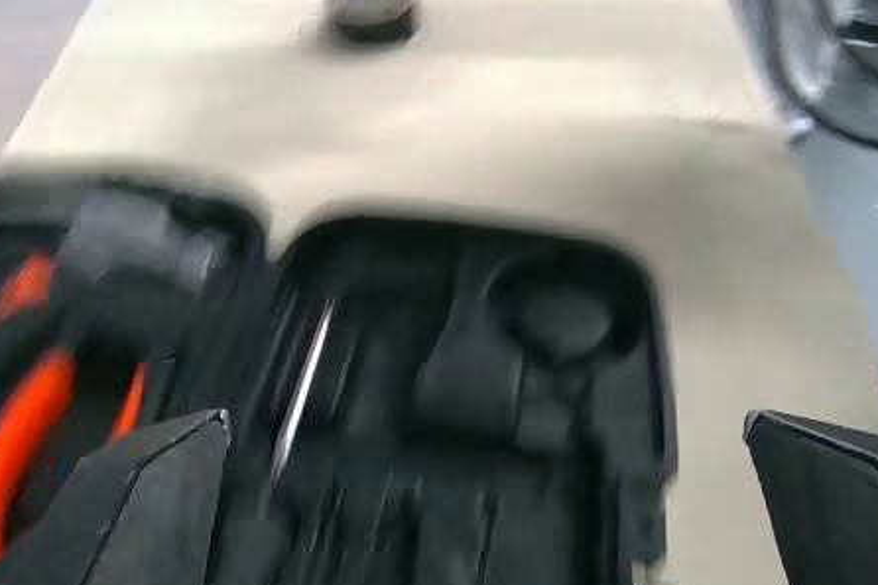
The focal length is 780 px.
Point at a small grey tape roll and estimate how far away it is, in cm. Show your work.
Location: (371, 10)
Endpoints: (325, 11), (418, 11)
Size in the image = 418 - 325 = 93 px
True size ≈ 5.2 cm
Depth = focal length * true size / size in the image = 780 * 5.2 / 93 = 43.6 cm
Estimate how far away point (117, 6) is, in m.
0.458
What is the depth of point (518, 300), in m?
0.279
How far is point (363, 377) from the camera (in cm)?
25.4
